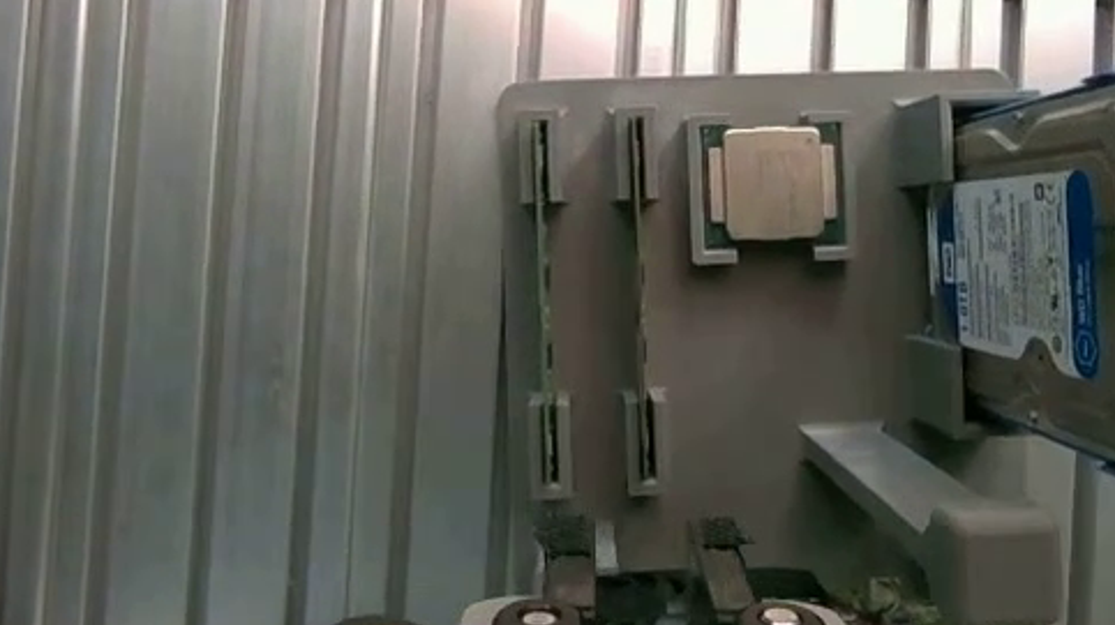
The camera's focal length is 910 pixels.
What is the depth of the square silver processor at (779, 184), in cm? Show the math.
Actual size ~ 4.9 cm
Opposite edges: (709, 184), (834, 184)
Size in pixels = 834 - 709 = 125 px
Distance from the camera = focal length * actual size / size in pixels = 910 * 4.9 / 125 = 35.7 cm
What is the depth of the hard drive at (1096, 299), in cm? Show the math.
Actual size ~ 10.2 cm
Opposite edges: (1094, 456), (1100, 87)
Size in pixels = sqrt((1100 - 1094)**2 + (456 - 87)**2) = 369 px
Distance from the camera = focal length * actual size / size in pixels = 910 * 10.2 / 369 = 25.2 cm
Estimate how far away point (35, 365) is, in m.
0.355
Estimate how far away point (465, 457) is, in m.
0.360
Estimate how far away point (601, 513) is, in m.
0.355
